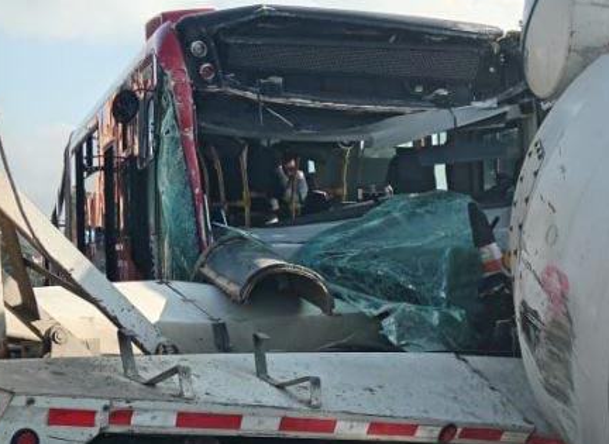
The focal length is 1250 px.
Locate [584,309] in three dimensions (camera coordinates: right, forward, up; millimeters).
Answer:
(1004, 4428, -313)

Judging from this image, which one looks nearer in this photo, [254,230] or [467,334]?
[467,334]

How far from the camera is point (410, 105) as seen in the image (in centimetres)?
859

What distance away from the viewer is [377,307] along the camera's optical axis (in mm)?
6489

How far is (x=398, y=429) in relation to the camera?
5144 mm

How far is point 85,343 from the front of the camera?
5.56 metres

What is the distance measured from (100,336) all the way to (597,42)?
2.59m

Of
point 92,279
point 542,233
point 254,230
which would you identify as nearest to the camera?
point 542,233

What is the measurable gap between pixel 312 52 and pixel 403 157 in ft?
3.04

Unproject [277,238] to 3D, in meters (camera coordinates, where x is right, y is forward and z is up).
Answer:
(-0.16, 7.63, -0.10)

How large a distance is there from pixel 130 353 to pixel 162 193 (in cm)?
344

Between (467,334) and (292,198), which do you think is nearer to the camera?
(467,334)

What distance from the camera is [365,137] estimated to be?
8.27m

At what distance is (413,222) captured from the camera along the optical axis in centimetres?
716

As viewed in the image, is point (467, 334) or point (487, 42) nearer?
point (467, 334)

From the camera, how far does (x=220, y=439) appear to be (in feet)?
15.8

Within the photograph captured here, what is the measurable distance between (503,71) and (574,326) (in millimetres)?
4692

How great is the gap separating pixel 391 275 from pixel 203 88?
210 centimetres

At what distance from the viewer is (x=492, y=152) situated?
326 inches

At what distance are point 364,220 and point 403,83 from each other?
5.71 ft

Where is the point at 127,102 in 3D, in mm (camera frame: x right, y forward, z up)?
(-1233, 8952, 839)

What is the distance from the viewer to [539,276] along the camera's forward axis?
4.88m

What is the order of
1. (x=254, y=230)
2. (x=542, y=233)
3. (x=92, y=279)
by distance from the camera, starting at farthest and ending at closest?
(x=254, y=230), (x=92, y=279), (x=542, y=233)
